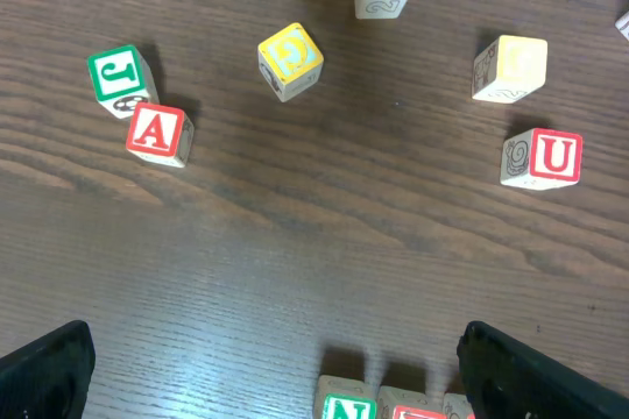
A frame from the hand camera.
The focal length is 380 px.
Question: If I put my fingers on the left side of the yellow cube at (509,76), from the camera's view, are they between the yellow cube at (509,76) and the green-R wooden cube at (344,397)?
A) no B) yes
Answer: B

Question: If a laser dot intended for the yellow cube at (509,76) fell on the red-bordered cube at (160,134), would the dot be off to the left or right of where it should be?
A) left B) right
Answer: A

